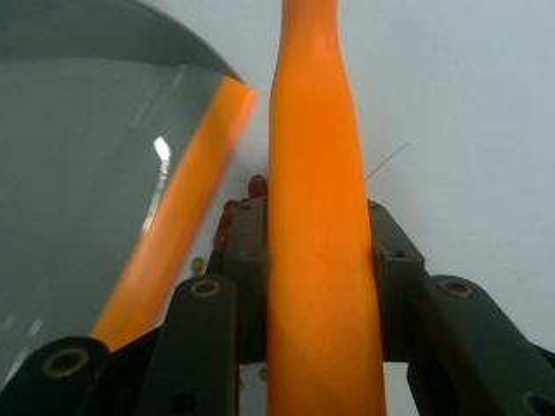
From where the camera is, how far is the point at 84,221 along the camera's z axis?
0.143 meters

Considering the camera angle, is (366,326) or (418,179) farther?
(418,179)

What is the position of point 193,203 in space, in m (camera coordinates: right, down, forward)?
(-0.032, -0.002, 0.142)

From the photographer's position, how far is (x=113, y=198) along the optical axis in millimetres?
148

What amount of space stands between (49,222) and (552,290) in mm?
205

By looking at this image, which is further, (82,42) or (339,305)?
(82,42)

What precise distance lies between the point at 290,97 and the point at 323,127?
1.3 centimetres

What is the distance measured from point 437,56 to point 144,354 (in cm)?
20.5

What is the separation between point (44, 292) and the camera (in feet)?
0.432

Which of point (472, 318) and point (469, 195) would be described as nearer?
point (472, 318)

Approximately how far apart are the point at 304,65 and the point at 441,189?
0.098 meters

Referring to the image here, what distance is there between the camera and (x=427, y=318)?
0.225 feet

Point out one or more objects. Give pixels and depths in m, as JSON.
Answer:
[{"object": "orange brush handle", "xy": [319, 174], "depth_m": 0.090}, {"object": "worktop", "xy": [514, 130], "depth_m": 0.190}]

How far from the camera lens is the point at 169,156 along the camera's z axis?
158 mm

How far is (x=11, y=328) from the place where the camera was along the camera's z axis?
0.413ft

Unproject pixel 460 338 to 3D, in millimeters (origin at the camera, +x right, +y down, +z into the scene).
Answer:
(28, 20, 58)

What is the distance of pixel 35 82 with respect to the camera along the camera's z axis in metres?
0.162

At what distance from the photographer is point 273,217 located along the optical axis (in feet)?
0.286
